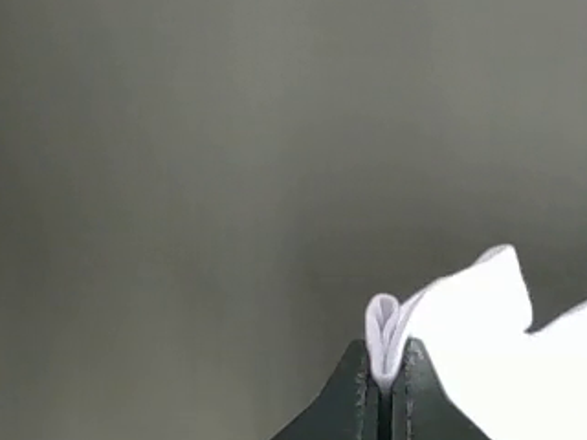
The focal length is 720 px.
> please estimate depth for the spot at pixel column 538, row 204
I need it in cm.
49.2
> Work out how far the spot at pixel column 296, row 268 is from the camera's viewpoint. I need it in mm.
425
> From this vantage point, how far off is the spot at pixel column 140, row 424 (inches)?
15.2
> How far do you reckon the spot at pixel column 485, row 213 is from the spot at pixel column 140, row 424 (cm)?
25.5
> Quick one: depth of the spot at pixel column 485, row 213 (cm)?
47.5
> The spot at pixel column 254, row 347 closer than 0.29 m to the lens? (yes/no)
No
